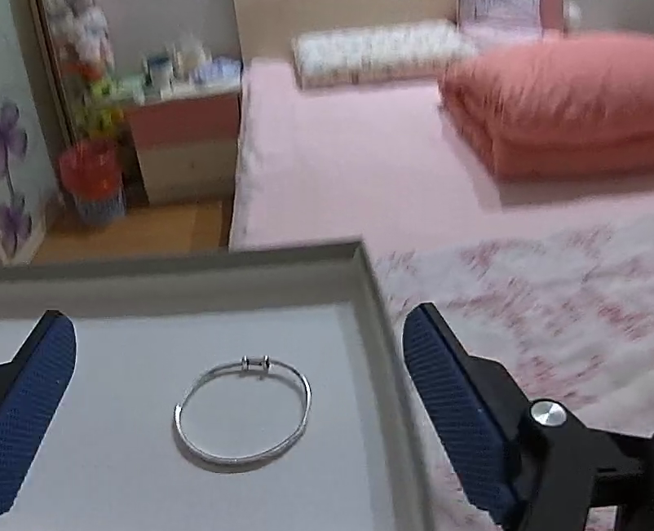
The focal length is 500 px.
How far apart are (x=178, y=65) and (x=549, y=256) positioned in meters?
1.870

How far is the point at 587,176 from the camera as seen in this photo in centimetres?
109.8

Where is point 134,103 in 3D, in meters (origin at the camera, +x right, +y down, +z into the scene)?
(-0.738, -0.621, 1.774)

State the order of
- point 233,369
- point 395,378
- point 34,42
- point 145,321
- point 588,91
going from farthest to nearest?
point 34,42, point 588,91, point 145,321, point 233,369, point 395,378

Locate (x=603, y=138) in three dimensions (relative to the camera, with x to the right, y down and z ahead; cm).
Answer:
(64.8, -25.7, 100.7)

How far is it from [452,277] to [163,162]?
1783 mm

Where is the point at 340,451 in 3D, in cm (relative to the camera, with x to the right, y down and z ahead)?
(1.0, 9.6, 24.7)

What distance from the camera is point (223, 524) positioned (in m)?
0.214

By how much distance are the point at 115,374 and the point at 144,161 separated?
1796mm

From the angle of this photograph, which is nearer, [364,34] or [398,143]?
[398,143]

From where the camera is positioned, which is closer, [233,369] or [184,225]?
[233,369]

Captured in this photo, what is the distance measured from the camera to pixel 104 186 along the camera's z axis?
6.037 feet

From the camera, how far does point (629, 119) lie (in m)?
0.982

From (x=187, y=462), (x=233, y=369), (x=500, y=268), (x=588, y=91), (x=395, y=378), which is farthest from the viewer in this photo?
(x=588, y=91)

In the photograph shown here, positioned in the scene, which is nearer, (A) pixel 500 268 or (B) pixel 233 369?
(B) pixel 233 369

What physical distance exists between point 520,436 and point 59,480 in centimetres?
24.1

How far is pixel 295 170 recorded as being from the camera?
120.8 centimetres

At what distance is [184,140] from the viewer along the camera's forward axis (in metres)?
1.872

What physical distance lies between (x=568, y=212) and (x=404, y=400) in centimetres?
90.1

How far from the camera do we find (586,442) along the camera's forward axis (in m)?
0.076

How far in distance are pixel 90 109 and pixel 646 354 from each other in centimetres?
209.5

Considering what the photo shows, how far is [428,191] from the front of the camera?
1.103 m

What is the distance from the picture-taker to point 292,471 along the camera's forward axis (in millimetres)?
239
